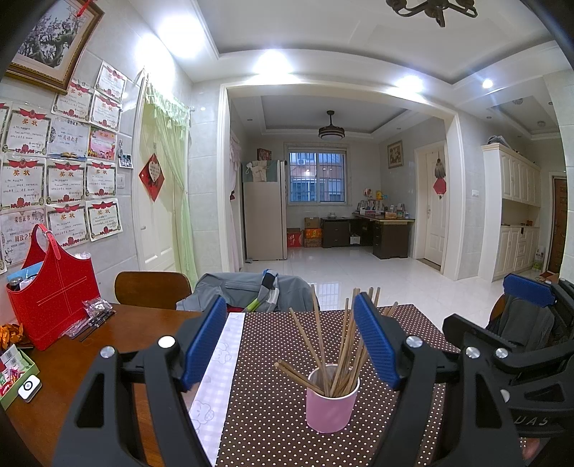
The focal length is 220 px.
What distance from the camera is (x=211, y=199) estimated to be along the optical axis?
2156 mm

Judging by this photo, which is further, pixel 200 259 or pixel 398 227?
pixel 398 227

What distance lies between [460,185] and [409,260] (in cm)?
151.6

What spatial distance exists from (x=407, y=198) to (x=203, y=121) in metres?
3.13

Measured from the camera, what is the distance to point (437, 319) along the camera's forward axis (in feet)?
4.88

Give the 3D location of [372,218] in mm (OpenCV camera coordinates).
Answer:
(1364, -356, 3417)

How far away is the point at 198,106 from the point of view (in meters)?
1.96

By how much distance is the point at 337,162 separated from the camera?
4.05 meters

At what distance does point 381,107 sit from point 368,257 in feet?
7.80

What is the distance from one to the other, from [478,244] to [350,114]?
2.67m

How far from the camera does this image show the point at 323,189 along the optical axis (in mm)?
4131

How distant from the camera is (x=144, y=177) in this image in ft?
4.56

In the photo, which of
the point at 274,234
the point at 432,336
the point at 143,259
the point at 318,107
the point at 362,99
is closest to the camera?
the point at 432,336

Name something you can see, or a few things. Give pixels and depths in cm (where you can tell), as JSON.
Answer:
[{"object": "chair", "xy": [153, 289], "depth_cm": 82.2}, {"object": "wooden table", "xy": [72, 377]}, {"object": "red bag", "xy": [54, 291]}, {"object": "pale patterned strip", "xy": [219, 363], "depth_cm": 43.0}, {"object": "grey jacket", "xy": [233, 287], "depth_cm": 80.1}, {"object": "small green tray", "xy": [20, 375]}]

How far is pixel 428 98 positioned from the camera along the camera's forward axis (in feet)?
5.96

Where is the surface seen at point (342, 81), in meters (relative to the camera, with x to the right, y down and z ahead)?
(0.566, -1.686, 1.863)

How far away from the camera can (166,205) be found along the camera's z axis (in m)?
1.83

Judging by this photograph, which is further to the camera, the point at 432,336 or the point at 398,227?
the point at 398,227
